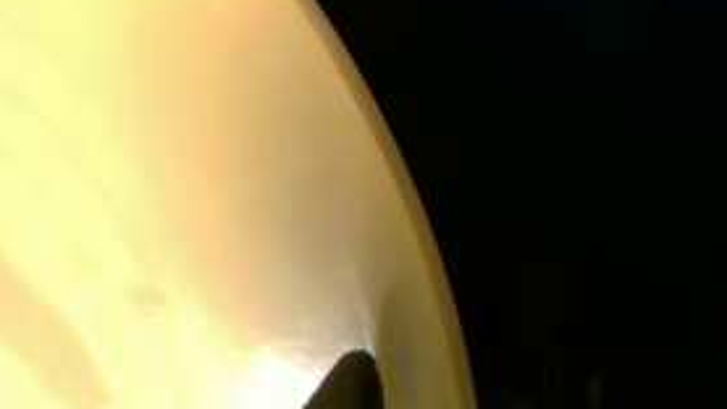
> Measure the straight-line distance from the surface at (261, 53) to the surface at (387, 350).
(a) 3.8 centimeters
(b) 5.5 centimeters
(a)
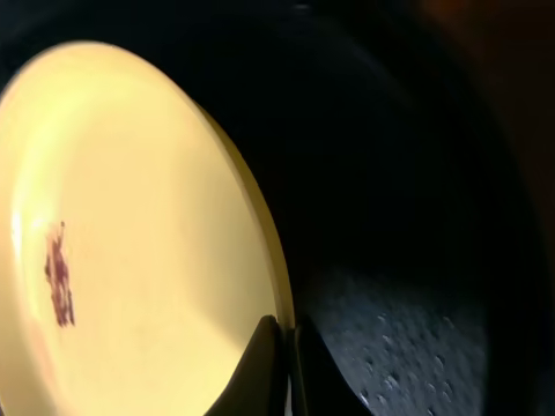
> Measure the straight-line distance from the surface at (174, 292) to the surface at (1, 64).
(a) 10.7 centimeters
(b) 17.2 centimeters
(b)
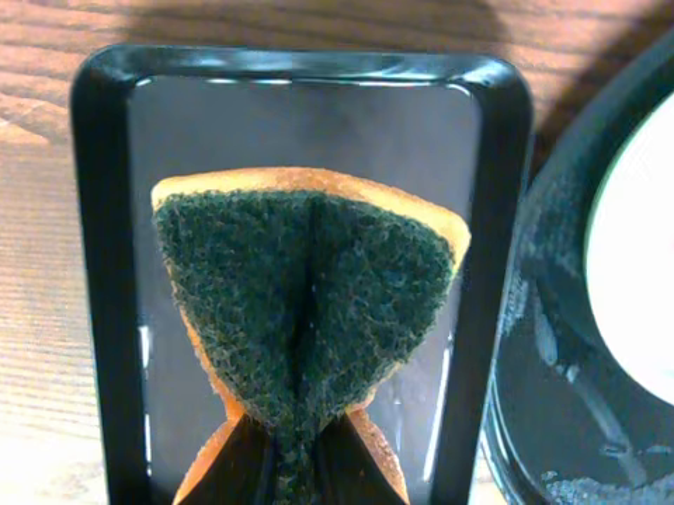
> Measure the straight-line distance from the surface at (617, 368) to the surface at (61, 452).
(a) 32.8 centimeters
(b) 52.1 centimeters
(a)
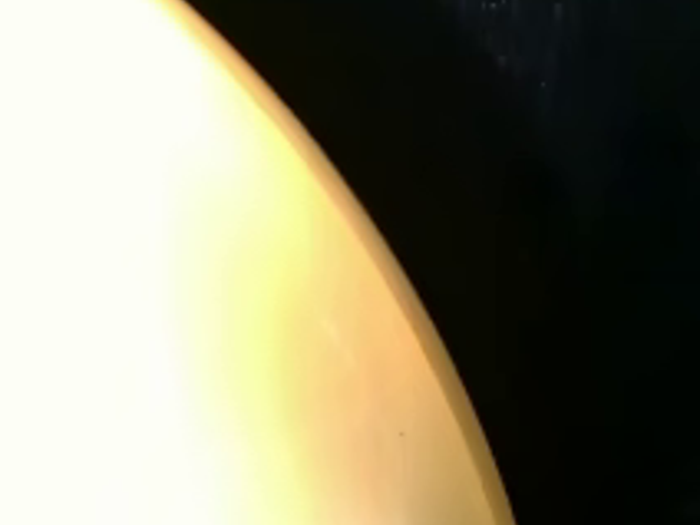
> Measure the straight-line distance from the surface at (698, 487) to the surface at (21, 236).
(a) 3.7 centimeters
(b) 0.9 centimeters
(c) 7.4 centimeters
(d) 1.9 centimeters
(c)
